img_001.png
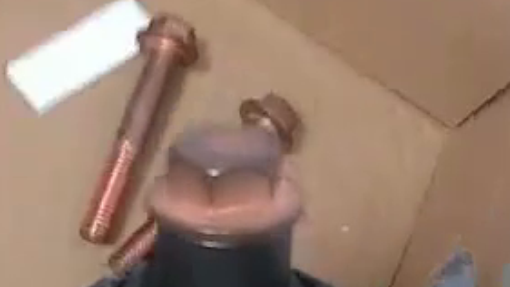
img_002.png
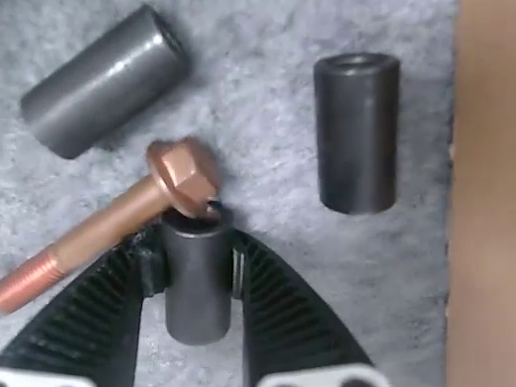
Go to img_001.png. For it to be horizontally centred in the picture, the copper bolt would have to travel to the right.
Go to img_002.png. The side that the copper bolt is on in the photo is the left.
